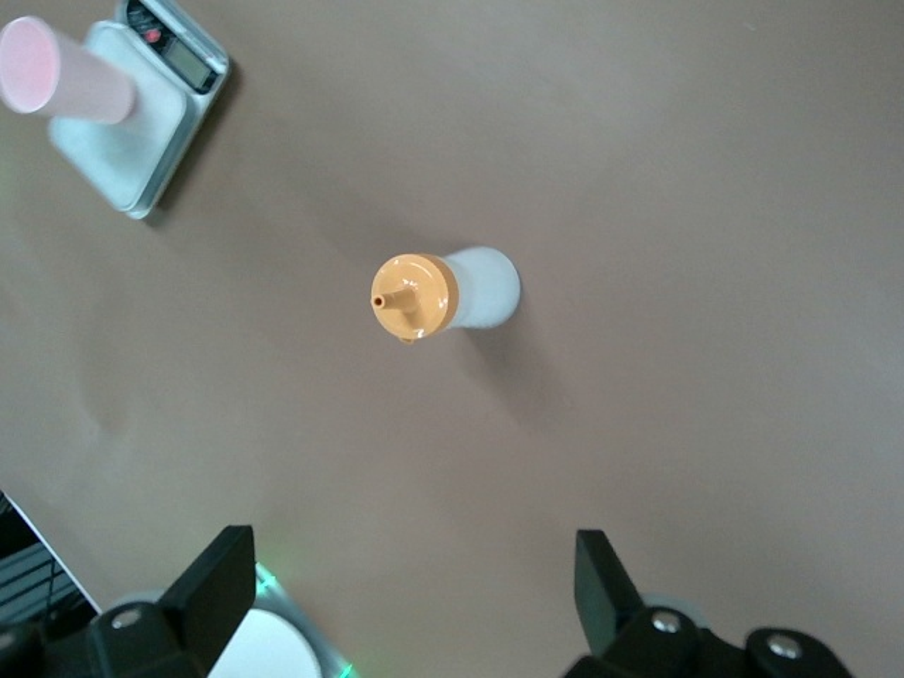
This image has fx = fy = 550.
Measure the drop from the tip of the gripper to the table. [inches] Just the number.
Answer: 12.8
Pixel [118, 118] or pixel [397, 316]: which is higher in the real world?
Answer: pixel [397, 316]
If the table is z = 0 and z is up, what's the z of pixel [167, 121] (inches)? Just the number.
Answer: 1.3
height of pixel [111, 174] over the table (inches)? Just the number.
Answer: 1.4
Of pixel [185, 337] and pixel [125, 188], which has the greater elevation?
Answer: pixel [125, 188]
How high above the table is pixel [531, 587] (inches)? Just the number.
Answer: 0.0
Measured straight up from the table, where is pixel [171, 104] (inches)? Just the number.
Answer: 1.3
